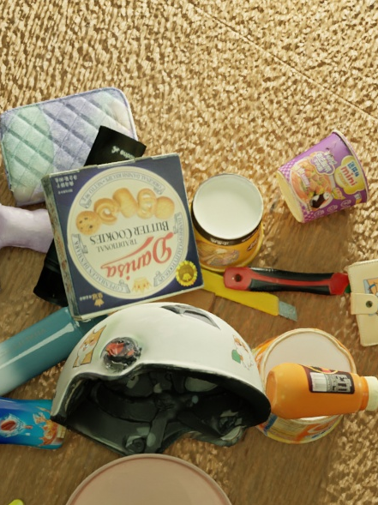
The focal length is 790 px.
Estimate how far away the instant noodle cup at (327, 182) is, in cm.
109.1
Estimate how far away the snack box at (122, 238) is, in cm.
100.0
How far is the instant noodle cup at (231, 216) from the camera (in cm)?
106.9
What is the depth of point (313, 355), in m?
0.96
